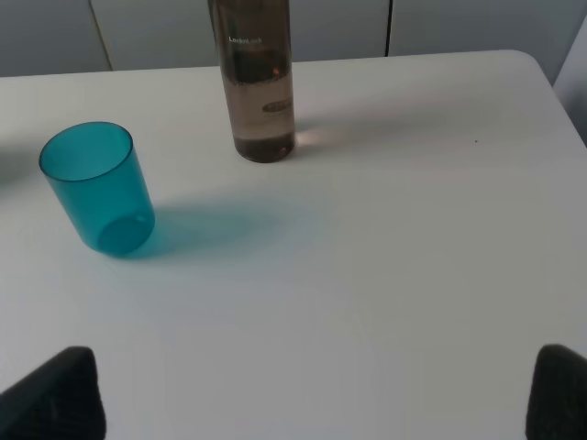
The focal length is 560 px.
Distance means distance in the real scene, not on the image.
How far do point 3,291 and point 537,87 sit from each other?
1.792 feet

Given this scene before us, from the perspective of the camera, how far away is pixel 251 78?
18.28 inches

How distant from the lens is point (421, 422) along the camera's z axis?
367 millimetres

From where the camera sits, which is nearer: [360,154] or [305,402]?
[305,402]

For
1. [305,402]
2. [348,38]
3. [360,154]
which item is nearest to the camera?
[305,402]

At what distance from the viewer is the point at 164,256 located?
461mm

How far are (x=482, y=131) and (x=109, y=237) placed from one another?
1.194 feet

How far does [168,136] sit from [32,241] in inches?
6.47

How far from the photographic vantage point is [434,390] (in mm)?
380

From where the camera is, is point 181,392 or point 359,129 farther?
point 359,129

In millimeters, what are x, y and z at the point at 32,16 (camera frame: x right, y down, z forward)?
(-345, -269, 739)

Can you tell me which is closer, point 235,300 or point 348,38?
point 235,300

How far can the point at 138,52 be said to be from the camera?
30.34 inches

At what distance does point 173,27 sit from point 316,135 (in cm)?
30.6

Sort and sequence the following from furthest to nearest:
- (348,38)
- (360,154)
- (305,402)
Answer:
(348,38) > (360,154) > (305,402)

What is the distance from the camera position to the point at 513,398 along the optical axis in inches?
14.80

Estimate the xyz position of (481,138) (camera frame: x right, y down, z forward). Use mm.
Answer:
(180, -80, 547)

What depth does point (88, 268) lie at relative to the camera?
45.4 cm

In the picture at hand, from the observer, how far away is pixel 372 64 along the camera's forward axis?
64.0 cm

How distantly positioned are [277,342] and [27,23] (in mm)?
596

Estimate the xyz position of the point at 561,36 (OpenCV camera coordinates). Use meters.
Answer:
(0.348, -0.242, 0.737)

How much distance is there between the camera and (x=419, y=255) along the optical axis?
455mm

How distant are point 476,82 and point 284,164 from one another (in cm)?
24.0
